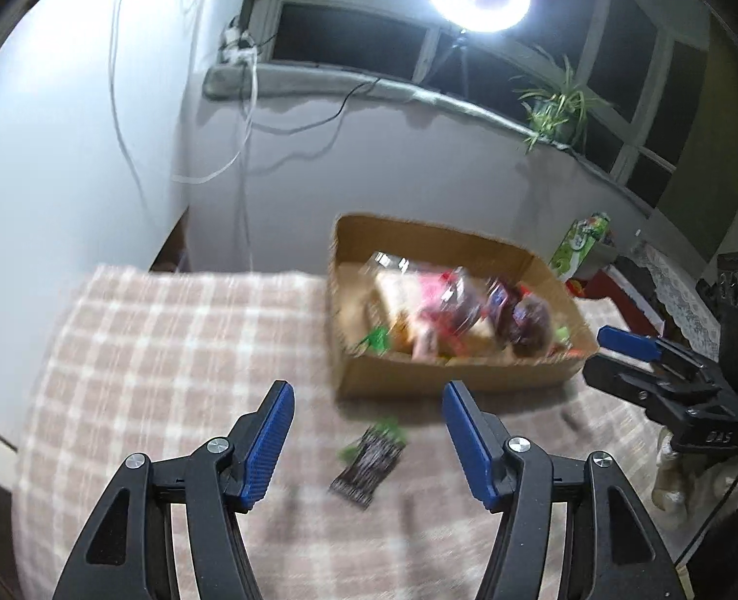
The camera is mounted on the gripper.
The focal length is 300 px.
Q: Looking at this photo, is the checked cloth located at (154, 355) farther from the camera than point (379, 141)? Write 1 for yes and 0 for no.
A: 0
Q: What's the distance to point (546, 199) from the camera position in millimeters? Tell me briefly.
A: Roughly 741 mm from the viewpoint.
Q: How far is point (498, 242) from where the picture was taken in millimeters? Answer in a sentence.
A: Its depth is about 337 mm.
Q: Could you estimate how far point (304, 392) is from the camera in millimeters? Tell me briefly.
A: About 215 mm from the camera.
